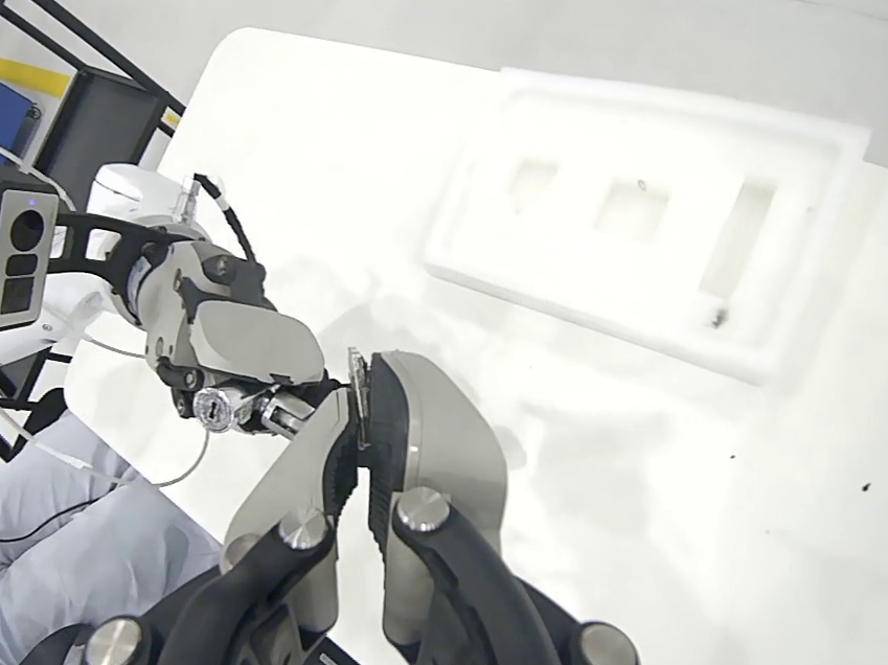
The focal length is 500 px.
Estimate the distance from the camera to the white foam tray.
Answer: About 406 mm.
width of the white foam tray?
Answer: 211 mm wide.
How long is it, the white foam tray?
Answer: It measures roughly 307 mm.
